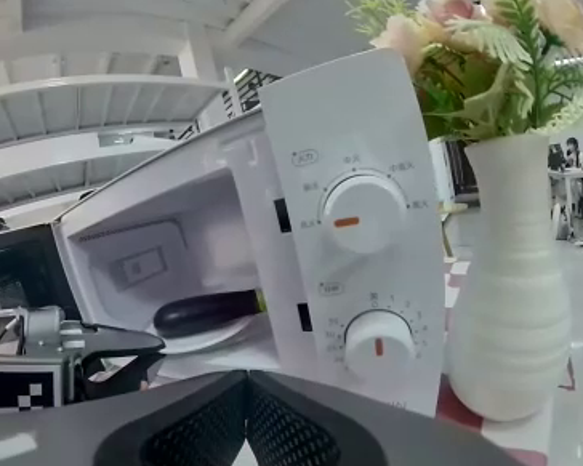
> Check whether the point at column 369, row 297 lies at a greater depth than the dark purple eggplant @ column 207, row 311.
no
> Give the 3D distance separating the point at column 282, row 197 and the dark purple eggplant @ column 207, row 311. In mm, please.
176
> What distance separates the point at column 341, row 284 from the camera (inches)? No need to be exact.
5
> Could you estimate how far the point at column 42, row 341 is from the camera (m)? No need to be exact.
0.12
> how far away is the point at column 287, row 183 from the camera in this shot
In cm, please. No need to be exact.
13
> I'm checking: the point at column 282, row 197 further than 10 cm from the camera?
yes
